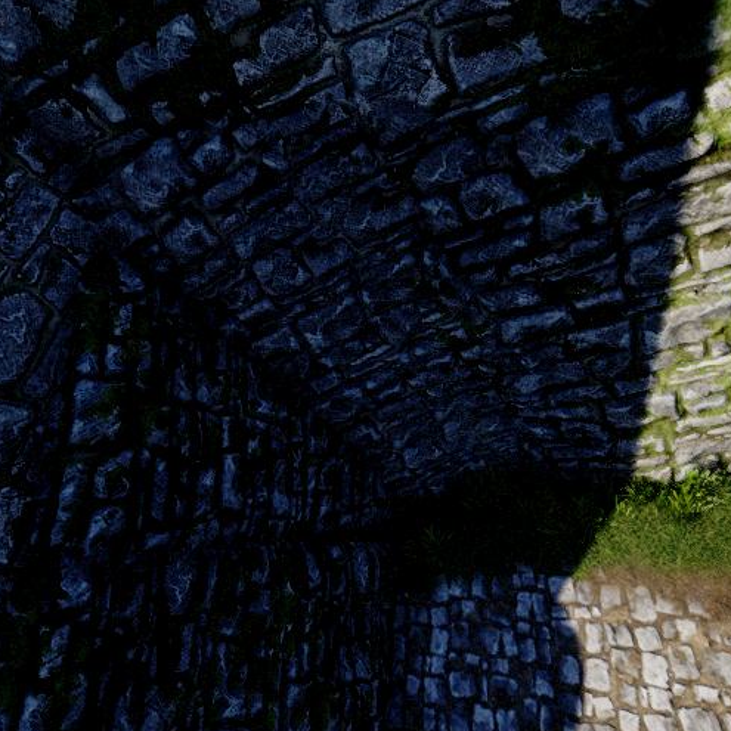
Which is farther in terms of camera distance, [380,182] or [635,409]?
[635,409]

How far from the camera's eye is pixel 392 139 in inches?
172

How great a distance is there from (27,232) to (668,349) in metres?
7.08

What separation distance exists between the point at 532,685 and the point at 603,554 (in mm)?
2007

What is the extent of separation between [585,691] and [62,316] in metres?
7.76

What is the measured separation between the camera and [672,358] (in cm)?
573

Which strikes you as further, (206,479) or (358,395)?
(358,395)

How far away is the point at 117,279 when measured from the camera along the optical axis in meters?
5.10

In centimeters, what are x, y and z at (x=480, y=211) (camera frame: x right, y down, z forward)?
(117, -158, 475)

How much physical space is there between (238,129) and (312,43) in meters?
1.15

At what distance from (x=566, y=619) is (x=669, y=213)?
5.55 metres

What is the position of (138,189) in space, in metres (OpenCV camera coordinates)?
(-2.45, -1.90, 4.84)

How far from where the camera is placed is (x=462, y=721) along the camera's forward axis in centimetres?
691

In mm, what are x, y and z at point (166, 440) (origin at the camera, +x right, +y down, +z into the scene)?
(-2155, 790, 5081)

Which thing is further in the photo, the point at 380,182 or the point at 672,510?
the point at 672,510

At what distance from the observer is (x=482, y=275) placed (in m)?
5.28

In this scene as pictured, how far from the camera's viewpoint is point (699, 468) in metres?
6.98

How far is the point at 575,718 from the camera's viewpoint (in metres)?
6.45

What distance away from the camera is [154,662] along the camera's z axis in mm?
4779

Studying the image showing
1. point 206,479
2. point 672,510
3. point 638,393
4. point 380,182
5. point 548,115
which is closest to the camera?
point 548,115

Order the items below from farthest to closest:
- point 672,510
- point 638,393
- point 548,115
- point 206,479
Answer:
point 672,510 → point 638,393 → point 206,479 → point 548,115

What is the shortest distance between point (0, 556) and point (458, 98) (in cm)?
564

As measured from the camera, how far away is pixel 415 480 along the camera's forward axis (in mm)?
8168
